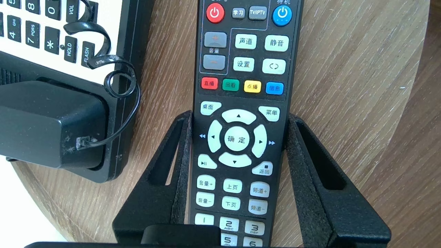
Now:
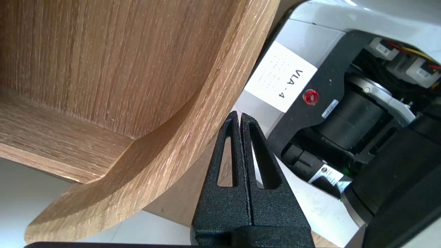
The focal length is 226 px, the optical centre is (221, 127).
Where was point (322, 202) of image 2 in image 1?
out of view
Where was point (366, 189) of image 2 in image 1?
out of view
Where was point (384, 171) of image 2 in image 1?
out of view
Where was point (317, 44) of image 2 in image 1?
out of view
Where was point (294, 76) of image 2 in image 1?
out of view
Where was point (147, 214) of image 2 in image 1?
out of view
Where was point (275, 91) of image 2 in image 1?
out of view
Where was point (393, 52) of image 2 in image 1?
out of view
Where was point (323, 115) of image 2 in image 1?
out of view
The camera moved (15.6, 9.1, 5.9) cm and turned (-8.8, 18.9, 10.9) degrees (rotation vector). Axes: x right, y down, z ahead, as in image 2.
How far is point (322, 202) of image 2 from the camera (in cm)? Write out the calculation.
Same point in image 1: out of view, so can't triangulate
Depth ≈ 52.0 cm
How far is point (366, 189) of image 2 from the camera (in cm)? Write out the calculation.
Same point in image 1: out of view, so can't triangulate
Depth ≈ 28.0 cm
